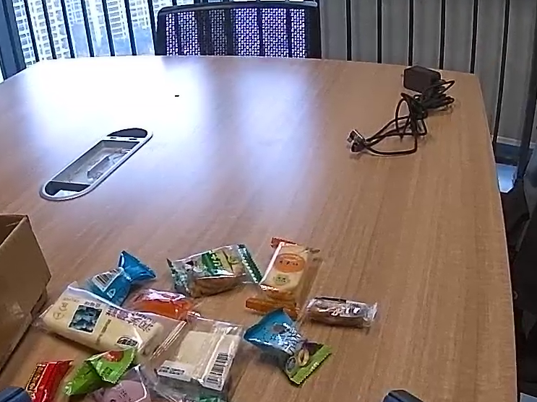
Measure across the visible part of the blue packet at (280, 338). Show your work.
Real size ≈ 6.2 cm
Endpoints: (260, 320), (315, 369)
Size in pixels = √((315 - 260)² + (369 - 320)²) = 74 px
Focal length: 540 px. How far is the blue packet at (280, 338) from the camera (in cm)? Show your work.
Distance from the camera = focal length · real size / size in pixels = 540 · 6.2 / 74 = 45.2 cm
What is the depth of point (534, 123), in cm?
169.1
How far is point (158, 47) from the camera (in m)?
1.422
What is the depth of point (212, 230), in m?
0.627
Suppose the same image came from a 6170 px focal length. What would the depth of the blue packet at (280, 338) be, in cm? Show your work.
Distance from the camera = focal length · real size / size in pixels = 6170 · 6.2 / 74 = 516.9 cm
